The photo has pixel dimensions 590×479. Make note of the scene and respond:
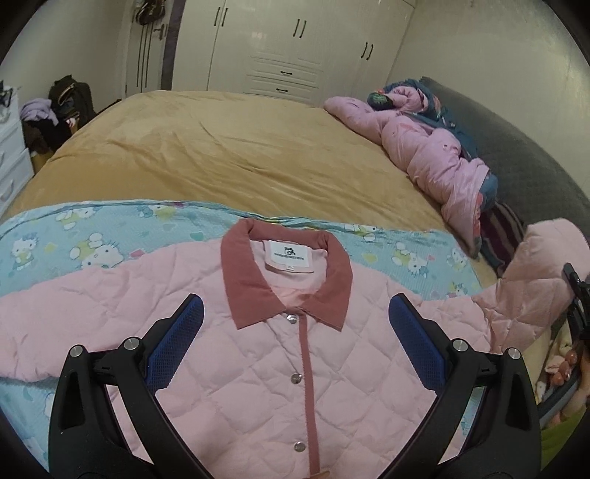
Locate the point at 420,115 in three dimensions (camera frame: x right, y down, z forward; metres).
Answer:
(0.736, -0.696, 1.043)

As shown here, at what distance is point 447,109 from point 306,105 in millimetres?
1007

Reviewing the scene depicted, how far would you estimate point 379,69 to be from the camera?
6.599 feet

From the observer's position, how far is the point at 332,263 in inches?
15.81

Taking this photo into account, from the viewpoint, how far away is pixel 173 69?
160.8cm

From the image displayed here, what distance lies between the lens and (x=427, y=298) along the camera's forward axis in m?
0.45

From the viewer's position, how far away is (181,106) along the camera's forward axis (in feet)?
2.98

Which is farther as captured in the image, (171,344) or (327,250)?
(327,250)

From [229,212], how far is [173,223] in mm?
121

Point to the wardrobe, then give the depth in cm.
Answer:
(287,55), 179.9 cm

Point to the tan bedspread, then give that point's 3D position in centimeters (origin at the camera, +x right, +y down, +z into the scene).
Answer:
(221, 147), at (-23.4, -27.8, 66.2)

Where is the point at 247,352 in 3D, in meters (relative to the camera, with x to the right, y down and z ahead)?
(-0.064, 0.157, 0.272)

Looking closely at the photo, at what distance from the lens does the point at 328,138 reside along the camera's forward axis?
3.307ft

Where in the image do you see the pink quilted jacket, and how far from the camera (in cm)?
(258, 369), 25.9 cm

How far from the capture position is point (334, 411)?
0.23 m

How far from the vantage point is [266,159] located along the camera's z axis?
677 mm

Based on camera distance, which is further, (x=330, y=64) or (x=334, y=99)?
(x=330, y=64)

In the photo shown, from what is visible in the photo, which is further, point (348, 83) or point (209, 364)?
point (348, 83)

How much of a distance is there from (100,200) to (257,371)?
497 mm

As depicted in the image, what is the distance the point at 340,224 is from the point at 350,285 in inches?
7.31

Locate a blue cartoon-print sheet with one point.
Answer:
[73,243]
